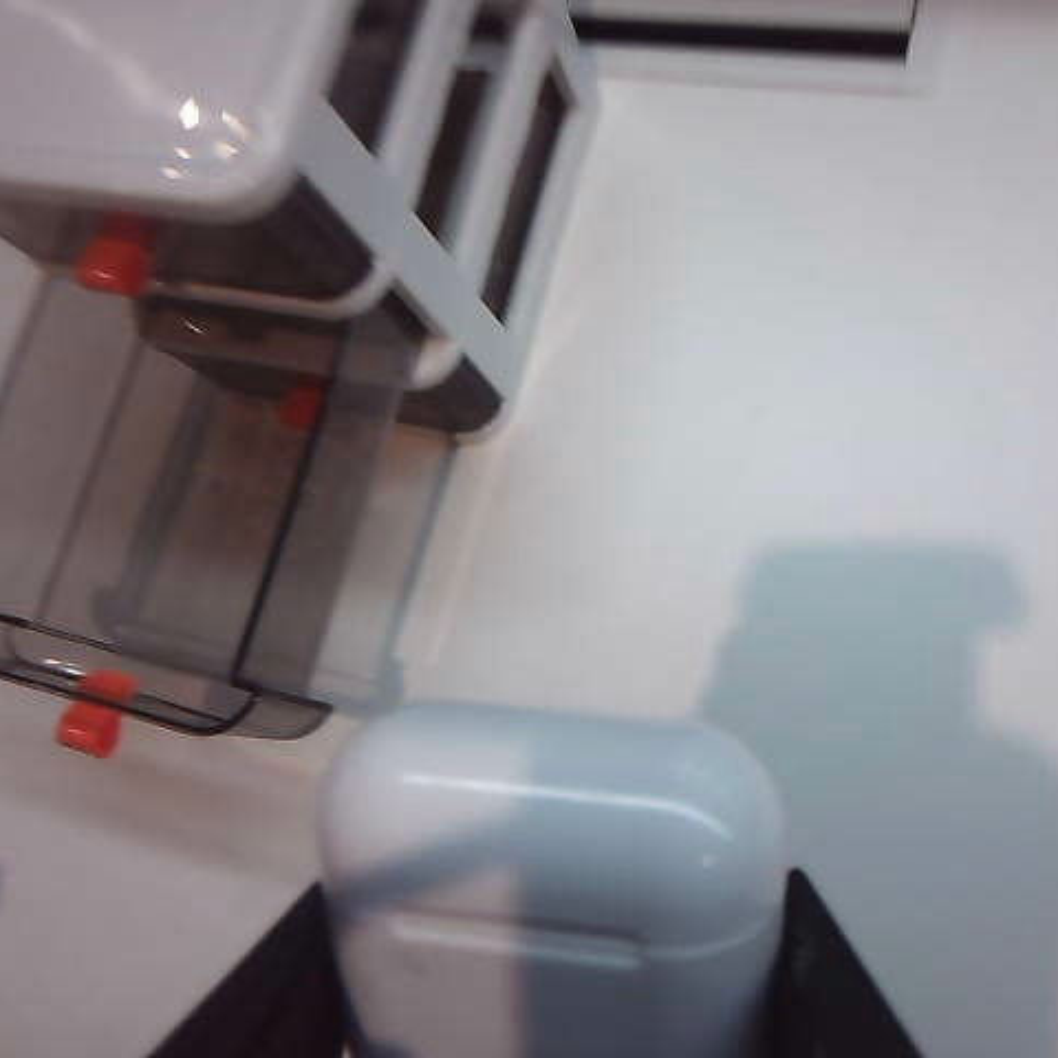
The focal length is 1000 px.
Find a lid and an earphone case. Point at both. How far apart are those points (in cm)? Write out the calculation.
Lid: at (545, 805), depth: about 8.3 cm
Earphone case: at (545, 884), depth: about 8.2 cm
Gap in the image plane: about 0.6 cm
Depth gap = 8.3 - 8.2 = 0.1 cm
Total distance = sqrt(gap in the image plane^2 + depth gap^2) = sqrt(0.6^2 + 0.1^2) = 0.6 cm
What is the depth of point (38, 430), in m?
0.33
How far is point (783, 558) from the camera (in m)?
0.35
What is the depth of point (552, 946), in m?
0.08
